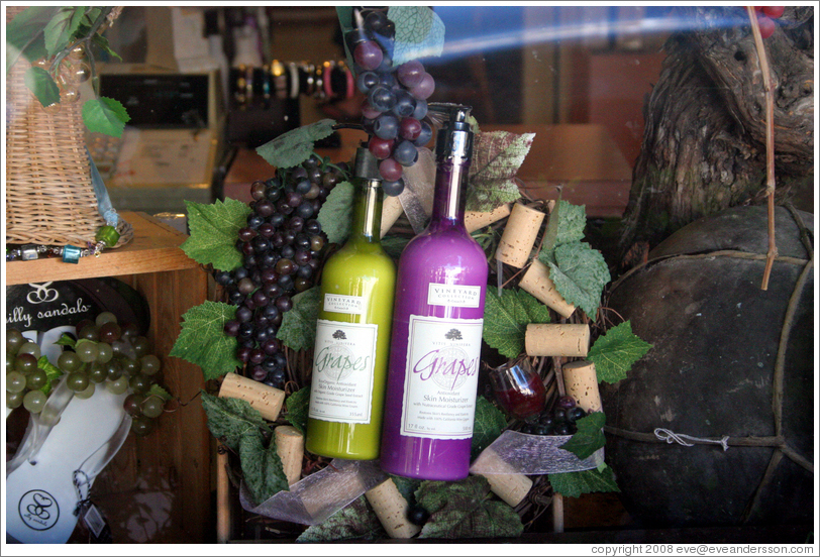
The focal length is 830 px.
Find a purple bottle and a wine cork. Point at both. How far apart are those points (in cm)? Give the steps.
Purple bottle: at (438, 329), depth ≈ 53.2 cm
Wine cork: at (253, 395), depth ≈ 57.8 cm
Gap in the image plane ≈ 13.6 cm
Depth gap = 57.8 - 53.2 = 4.6 cm
Straight-line distance = sqrt(gap in the image plane^2 + depth gap^2) = sqrt(13.6^2 + 4.6^2) = 14.4 cm
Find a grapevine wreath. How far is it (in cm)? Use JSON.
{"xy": [514, 317], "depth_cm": 59.5}
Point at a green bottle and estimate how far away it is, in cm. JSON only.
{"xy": [353, 332], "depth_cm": 54.3}
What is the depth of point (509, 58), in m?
0.89
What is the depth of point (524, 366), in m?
0.58
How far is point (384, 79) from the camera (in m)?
0.53
